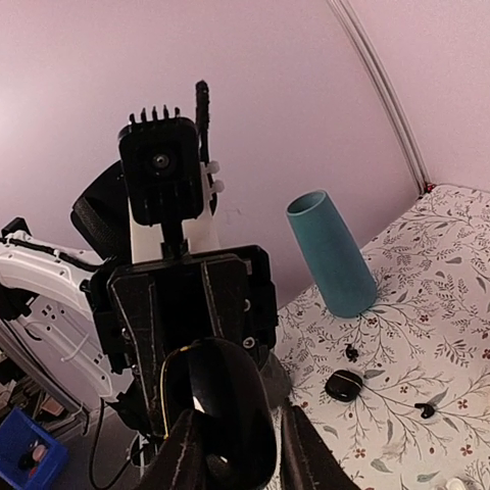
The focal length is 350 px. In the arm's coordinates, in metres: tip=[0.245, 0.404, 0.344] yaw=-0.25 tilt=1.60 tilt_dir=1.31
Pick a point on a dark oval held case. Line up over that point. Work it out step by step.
Dark oval held case: at (215, 408)
Where the gripper would land: (241, 421)
Gap right in the image ~ -0.001 m
Gap up in the image ~ -0.003 m
Image right, in the arm's axes = (cos(yaw), sin(yaw)) = (cos(-0.25), sin(-0.25)) = (0.969, -0.247)
Image up, in the arm's axes = (-sin(yaw), cos(yaw)) = (0.247, 0.969)
Move = gap right * image right + gap up * image up = -0.001 * (0.969, -0.247) + (-0.003) * (0.247, 0.969) = (-0.002, -0.003) m
Target = tip + move = (0.245, 0.404) + (-0.002, -0.003) = (0.243, 0.401) m
Distance to move = sqrt((-0.002)**2 + (-0.003)**2) = 0.004 m
Already lined up (within 0.02 m)? 0.004 < 0.02, so yes
